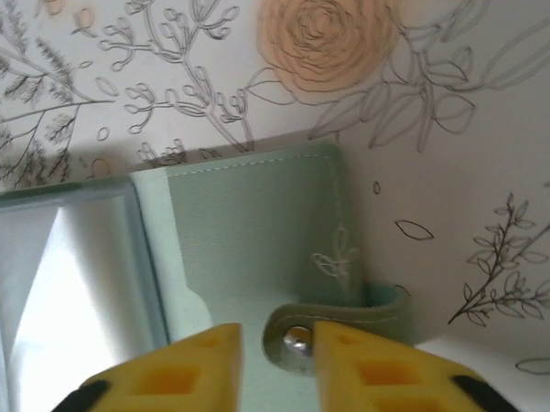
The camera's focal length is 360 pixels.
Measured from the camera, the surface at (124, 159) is 13.1 cm away.
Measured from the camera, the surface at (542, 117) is 8.0 cm away.
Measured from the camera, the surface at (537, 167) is 8.2 cm away.
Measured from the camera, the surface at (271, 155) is 10.1 cm away.
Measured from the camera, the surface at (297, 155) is 9.8 cm away.
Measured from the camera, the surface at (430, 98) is 8.9 cm away.
